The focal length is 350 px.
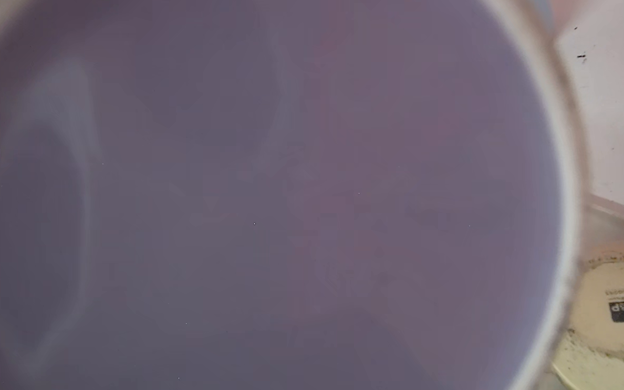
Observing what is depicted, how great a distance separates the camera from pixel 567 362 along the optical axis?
214 mm

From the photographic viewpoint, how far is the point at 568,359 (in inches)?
8.37

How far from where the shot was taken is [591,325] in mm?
207

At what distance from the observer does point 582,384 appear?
8.23 inches

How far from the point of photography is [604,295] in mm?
209

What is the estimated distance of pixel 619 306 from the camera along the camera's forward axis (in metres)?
0.202

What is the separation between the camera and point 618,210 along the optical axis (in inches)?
11.97

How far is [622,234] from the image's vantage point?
11.63 inches

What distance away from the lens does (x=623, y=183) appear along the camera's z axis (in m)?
0.313
